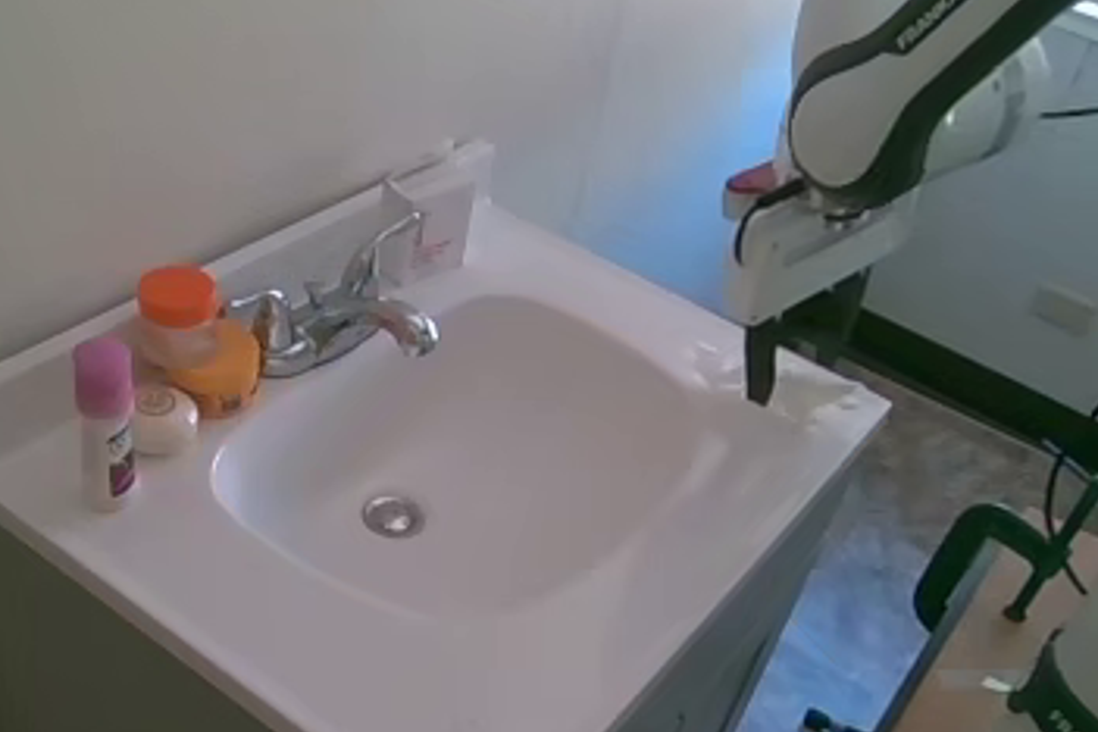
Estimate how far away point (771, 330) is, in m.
0.959
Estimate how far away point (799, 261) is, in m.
0.923
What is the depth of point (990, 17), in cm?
66.8
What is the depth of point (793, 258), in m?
0.920
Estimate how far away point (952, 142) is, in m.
0.755
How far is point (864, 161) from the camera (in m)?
0.748
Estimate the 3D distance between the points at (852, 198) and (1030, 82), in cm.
13.5
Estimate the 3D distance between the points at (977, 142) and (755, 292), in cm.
18.4
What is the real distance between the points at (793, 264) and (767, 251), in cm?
3.9
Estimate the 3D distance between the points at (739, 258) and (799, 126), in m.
0.138
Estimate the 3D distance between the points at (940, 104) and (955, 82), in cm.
1.5
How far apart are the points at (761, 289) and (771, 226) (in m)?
0.046
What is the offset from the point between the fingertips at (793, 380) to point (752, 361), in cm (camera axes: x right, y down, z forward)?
-4.6, -1.0, -4.5
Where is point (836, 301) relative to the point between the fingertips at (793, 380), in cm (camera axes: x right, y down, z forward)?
3.1, -6.3, -1.9
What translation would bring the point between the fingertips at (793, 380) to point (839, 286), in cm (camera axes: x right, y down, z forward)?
3.1, -7.4, -2.8
